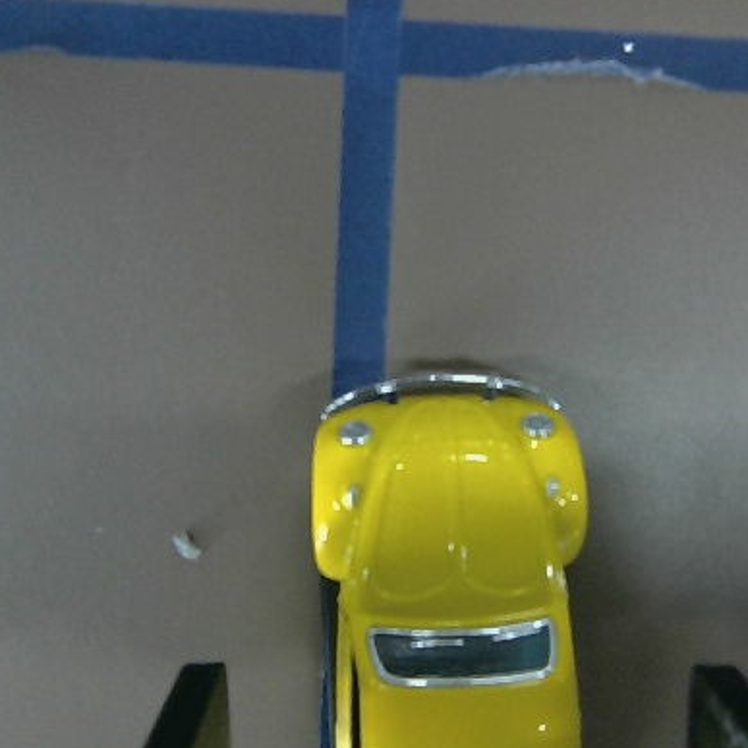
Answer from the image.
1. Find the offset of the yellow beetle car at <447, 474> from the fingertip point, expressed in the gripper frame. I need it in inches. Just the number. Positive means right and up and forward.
[-0.1, 1.7, -0.4]
